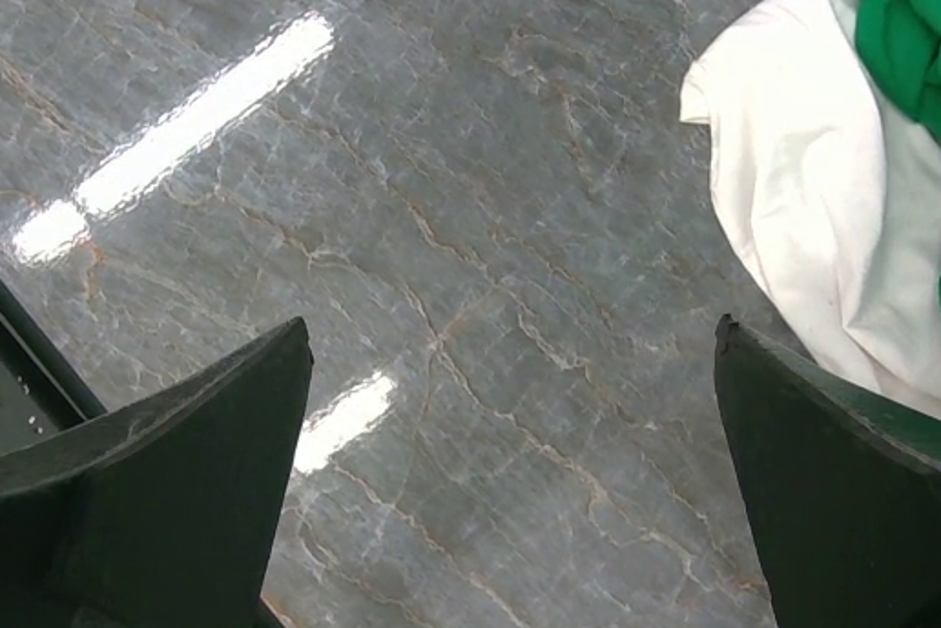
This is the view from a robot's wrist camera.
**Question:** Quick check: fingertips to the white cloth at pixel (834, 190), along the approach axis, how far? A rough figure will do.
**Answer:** Around 6 inches forward.

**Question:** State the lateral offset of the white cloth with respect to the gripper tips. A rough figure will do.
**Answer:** 6 inches right, approximately.

